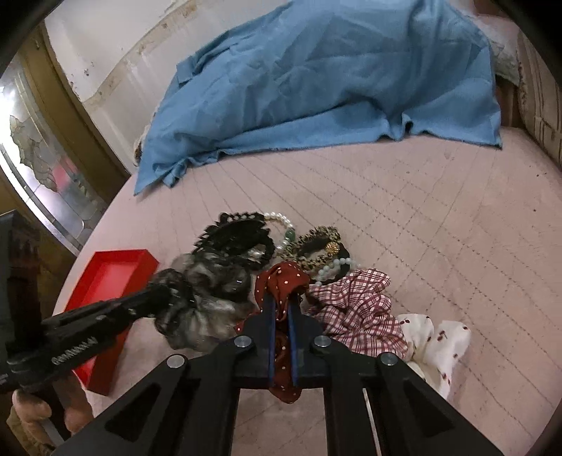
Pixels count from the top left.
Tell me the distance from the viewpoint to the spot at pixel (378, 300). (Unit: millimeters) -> 125 mm
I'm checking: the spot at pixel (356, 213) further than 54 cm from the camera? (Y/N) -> N
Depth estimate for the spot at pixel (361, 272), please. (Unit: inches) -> 5.8 in
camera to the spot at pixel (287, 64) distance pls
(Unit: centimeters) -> 31.0 cm
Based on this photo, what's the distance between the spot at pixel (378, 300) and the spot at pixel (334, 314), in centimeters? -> 3.3 cm
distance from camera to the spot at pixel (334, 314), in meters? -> 0.140 m
